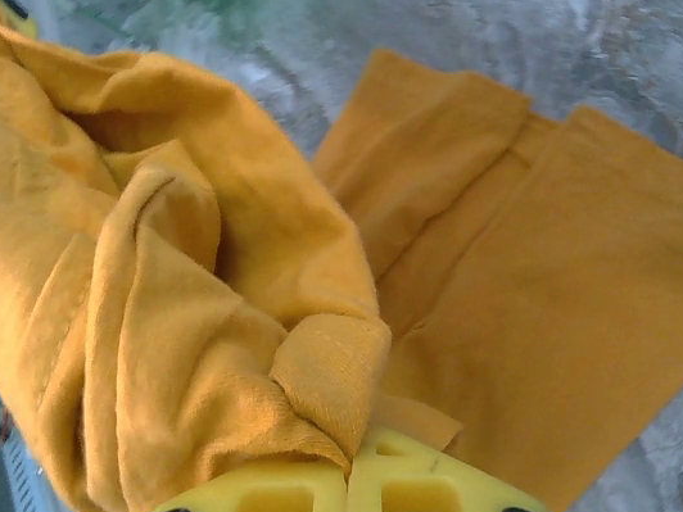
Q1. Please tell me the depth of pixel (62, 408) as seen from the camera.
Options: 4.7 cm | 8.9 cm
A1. 8.9 cm

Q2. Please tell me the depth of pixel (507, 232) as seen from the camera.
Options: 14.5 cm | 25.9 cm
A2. 25.9 cm

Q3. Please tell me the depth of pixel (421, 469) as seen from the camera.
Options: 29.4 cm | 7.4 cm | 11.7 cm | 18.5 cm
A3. 7.4 cm

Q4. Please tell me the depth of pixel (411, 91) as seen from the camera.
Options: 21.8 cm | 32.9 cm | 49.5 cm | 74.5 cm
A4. 32.9 cm

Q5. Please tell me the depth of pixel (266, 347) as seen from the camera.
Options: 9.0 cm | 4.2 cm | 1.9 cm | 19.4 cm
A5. 9.0 cm

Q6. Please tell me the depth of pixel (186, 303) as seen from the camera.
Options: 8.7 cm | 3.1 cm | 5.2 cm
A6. 8.7 cm

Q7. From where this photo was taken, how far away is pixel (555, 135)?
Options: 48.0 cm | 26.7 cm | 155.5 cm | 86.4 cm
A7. 26.7 cm

